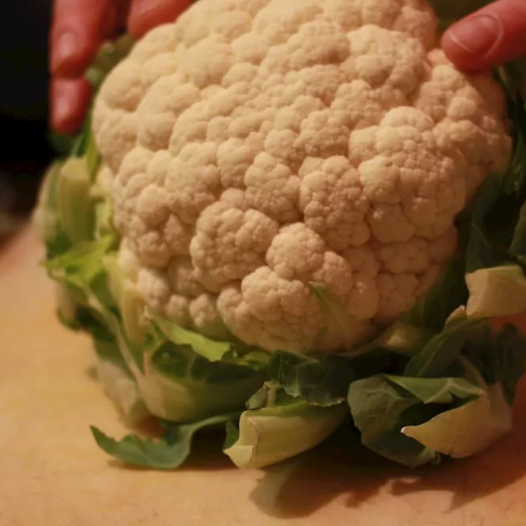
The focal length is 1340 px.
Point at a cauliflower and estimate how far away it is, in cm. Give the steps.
Pixel: (294, 157)
Edge pixels: (120, 231), (489, 77)
Size in the image = √((489 - 120)² + (231 - 77)²) = 400 px
Physical size ≈ 14.5 cm
Distance = focal length × physical size / size in the image = 1340 × 14.5 / 400 = 48.6 cm
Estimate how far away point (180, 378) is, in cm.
49.0
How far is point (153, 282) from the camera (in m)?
0.501
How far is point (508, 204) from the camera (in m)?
0.499
